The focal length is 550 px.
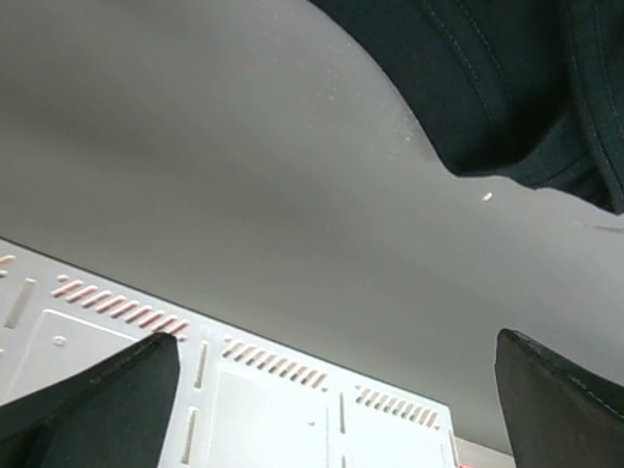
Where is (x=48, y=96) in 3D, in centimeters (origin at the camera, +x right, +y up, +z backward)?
(-9.0, 4.7, -19.3)

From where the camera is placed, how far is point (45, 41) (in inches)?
7.08

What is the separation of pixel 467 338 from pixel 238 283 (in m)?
0.12

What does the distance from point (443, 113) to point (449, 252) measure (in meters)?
0.08

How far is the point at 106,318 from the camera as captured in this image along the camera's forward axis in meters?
0.24

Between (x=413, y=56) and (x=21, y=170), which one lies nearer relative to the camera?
(x=413, y=56)

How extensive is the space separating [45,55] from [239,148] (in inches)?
2.70

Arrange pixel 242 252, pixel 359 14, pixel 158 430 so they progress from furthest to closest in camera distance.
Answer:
pixel 242 252, pixel 359 14, pixel 158 430

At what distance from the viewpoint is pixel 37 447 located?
81mm

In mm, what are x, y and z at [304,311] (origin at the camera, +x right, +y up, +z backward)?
(-4, -38, -270)

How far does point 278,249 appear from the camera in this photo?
241 mm

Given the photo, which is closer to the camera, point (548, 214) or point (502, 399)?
point (502, 399)

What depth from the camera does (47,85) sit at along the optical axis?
0.19m

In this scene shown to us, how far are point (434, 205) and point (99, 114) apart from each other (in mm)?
131

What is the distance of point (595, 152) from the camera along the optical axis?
0.519 feet

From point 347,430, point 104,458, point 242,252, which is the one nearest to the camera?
point 104,458

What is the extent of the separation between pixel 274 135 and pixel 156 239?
7.5 cm

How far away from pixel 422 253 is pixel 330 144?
0.07m

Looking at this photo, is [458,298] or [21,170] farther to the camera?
[458,298]

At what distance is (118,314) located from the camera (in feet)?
0.82

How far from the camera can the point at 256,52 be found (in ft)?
0.59

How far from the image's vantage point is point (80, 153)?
20.9 centimetres

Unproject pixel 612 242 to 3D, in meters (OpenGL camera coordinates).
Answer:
(0.132, -0.004, -0.236)
